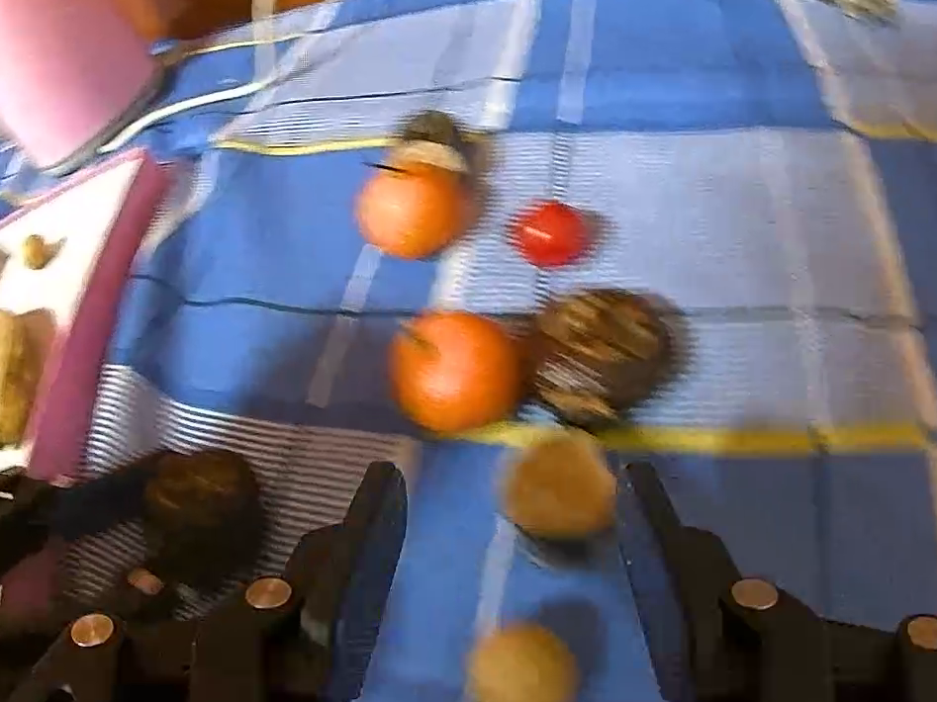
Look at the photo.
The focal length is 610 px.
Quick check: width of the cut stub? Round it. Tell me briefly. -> That'd be about 0.03 meters.
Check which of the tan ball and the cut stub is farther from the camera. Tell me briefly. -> I'd go with the cut stub.
